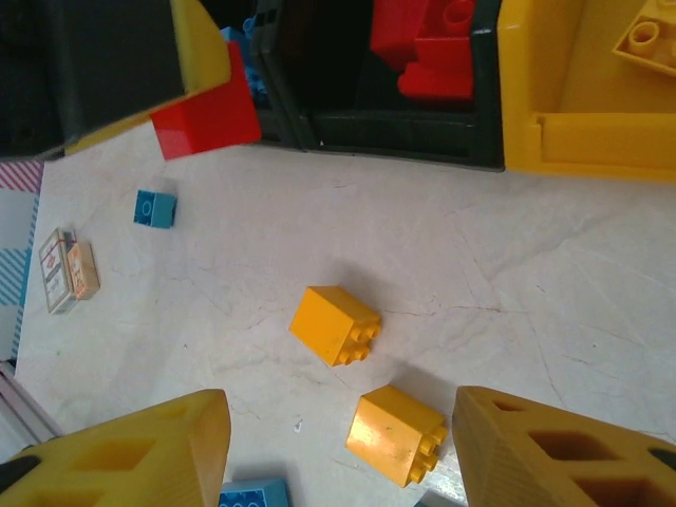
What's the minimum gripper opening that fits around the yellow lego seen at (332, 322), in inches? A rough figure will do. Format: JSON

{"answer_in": 2}

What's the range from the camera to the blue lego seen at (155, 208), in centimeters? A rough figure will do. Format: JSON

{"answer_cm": 37}

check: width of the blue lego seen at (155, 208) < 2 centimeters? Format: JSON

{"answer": false}

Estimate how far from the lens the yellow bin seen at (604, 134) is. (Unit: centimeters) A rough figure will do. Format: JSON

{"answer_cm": 15}

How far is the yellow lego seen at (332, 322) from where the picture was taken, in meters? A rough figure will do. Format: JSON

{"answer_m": 0.24}

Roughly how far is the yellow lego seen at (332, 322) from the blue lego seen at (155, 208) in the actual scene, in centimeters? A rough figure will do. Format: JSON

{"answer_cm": 22}

